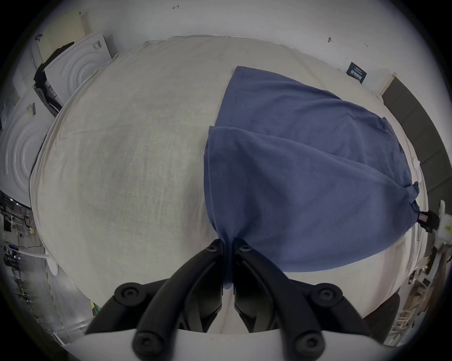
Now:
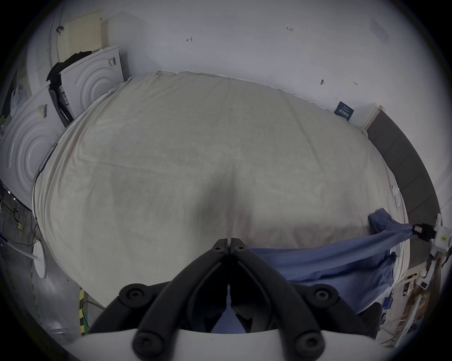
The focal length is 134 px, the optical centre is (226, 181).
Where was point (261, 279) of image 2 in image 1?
on the gripper
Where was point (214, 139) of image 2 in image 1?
[199, 78]
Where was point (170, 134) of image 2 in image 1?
[147, 84]
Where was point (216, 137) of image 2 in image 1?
[202, 76]
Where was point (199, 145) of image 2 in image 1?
[178, 86]
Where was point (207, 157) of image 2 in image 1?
[188, 95]
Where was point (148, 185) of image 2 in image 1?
[113, 140]
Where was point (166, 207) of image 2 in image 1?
[127, 162]
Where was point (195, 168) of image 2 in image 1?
[170, 109]
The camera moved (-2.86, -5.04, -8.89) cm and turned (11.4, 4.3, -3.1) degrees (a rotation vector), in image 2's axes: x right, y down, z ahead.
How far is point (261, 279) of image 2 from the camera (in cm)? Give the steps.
Same point in image 1: it moves with the camera, so can't triangulate
Depth by eye ~ 5.6 cm
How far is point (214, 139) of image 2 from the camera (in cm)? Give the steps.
Same point in image 1: (199, 78)
Lens distortion: too large to triangulate
Depth by eye ~ 32.5 cm
